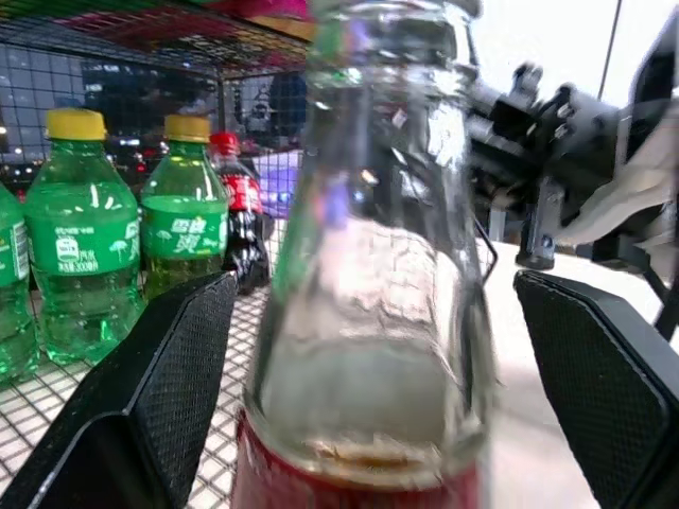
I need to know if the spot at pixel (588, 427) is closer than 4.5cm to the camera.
No
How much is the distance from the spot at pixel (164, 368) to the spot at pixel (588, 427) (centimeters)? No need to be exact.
7
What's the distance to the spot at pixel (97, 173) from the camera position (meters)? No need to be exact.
0.25
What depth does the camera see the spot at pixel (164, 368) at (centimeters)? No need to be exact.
6
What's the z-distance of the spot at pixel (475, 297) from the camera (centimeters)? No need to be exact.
8
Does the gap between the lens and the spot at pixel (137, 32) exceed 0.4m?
No
